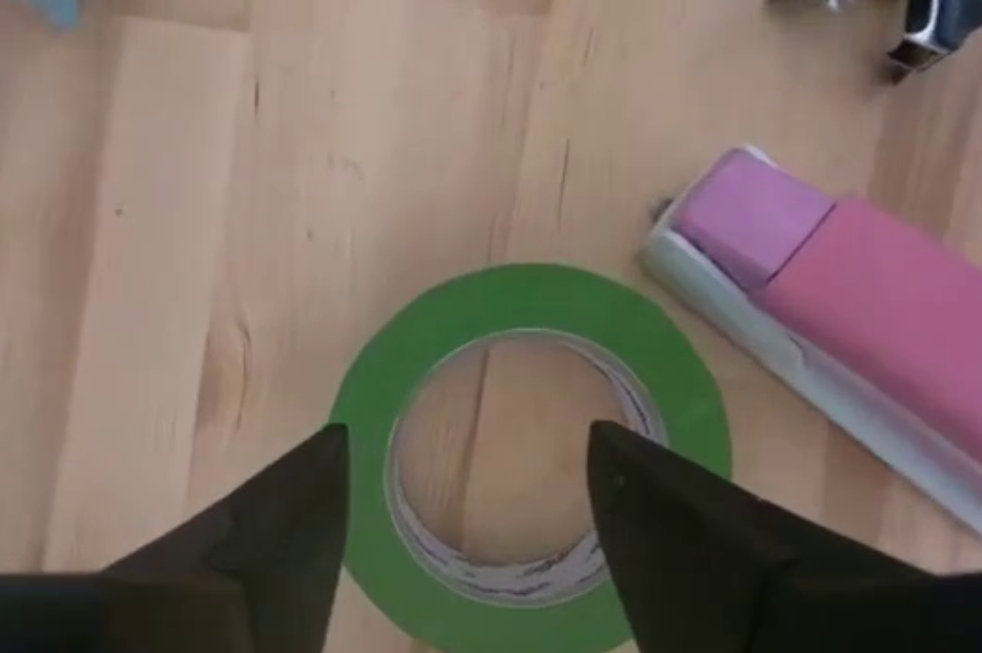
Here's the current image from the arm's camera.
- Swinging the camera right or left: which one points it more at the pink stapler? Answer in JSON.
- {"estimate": "right"}
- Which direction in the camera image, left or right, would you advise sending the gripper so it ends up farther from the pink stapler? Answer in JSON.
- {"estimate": "left"}
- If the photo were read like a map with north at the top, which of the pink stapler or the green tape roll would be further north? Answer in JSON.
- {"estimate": "the pink stapler"}
